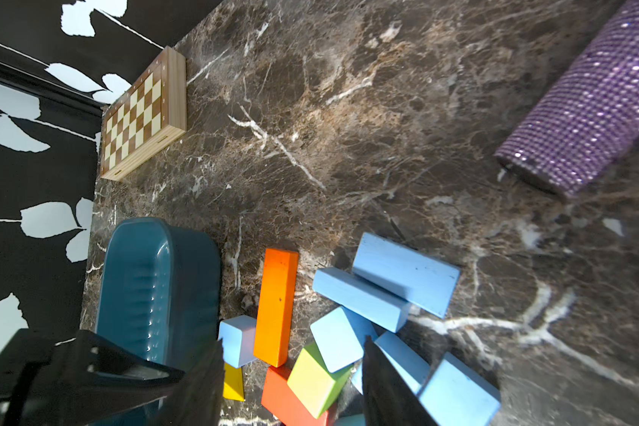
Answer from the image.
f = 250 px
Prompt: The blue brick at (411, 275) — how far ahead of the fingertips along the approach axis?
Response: 6 cm

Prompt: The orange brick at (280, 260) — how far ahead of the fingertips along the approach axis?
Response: 12 cm

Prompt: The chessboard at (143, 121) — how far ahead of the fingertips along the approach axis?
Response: 34 cm

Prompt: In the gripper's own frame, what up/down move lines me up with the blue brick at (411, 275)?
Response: down by 2 cm

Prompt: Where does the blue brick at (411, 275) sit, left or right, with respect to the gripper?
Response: right

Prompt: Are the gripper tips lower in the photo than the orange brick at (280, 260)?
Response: yes

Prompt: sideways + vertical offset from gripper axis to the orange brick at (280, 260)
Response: left by 1 cm; down by 5 cm

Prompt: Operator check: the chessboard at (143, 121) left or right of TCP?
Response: left

